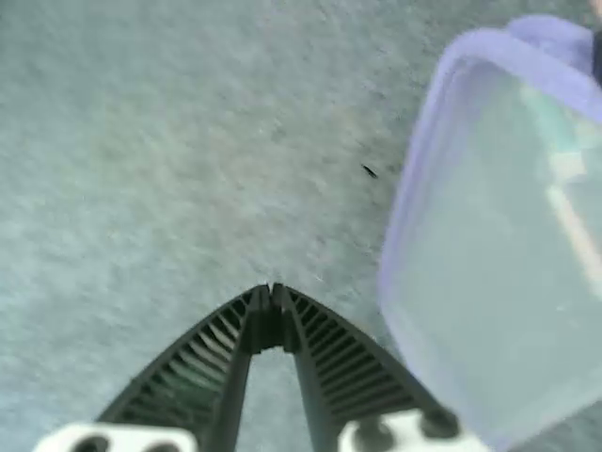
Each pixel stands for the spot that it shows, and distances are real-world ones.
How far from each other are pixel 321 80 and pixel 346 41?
0.039 m

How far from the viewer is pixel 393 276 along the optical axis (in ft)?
0.942

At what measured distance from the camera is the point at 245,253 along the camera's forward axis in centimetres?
30.0

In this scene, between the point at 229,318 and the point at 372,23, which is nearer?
the point at 229,318

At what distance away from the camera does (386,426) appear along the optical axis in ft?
0.237

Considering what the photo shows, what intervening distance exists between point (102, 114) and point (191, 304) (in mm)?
155

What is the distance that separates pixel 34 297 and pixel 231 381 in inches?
10.50

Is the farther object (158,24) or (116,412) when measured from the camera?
(158,24)

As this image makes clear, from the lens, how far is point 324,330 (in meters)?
0.105

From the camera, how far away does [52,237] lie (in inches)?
11.87

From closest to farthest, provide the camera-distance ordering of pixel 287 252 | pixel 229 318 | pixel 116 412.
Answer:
pixel 116 412
pixel 229 318
pixel 287 252

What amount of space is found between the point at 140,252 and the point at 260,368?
116mm

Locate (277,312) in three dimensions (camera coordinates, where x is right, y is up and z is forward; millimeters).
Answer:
(-5, -25, 120)

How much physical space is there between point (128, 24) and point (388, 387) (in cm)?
34.7

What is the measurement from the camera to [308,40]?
0.332 metres

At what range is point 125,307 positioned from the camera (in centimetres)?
30.1

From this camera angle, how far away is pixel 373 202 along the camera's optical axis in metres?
0.306

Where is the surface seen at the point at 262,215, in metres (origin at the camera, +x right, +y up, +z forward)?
(-0.021, 0.005, 0.302)

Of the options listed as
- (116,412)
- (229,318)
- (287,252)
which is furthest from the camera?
(287,252)

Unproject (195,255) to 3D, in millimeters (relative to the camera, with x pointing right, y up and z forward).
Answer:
(-69, -24, 300)

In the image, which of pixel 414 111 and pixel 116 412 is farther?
pixel 414 111

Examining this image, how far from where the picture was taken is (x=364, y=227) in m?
0.305

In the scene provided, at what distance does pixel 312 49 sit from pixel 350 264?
16.7 cm
